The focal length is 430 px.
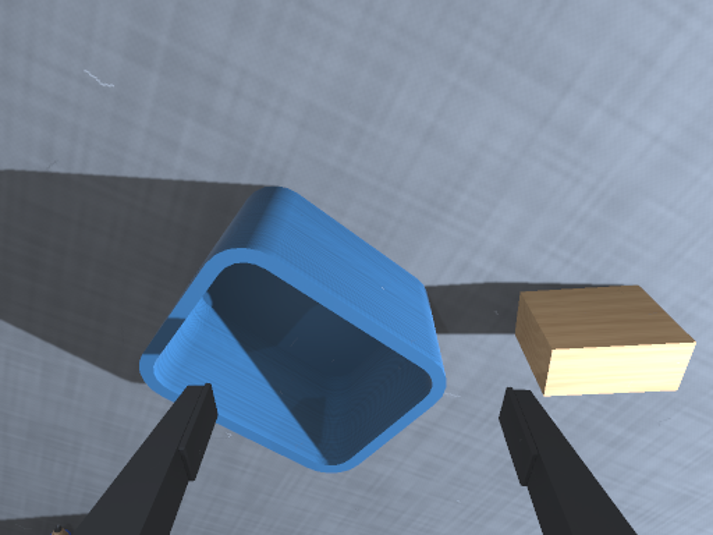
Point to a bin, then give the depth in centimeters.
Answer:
(295, 343), 22.1 centimeters

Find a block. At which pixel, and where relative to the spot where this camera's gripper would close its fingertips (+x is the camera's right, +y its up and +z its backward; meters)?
[600,342], offset (0.097, 0.010, -0.043)

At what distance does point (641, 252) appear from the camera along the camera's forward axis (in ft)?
0.639

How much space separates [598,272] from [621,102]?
75 millimetres

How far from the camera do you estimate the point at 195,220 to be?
191mm

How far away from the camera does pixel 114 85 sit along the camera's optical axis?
0.163 m

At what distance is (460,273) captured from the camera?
202 mm

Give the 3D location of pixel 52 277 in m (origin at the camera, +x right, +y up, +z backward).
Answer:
(-0.146, -0.005, -0.207)

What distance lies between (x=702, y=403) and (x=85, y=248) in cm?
33.1

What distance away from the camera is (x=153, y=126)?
171mm

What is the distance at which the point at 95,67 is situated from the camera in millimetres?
160

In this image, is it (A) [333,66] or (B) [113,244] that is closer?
(A) [333,66]

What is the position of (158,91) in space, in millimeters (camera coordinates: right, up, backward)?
(-75, 67, -164)

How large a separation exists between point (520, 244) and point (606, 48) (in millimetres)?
80

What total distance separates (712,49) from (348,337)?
0.184 meters

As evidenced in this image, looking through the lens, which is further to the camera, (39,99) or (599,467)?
(599,467)

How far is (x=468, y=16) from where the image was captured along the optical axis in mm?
150

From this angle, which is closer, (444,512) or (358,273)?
(358,273)

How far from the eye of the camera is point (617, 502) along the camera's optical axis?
11.37 inches
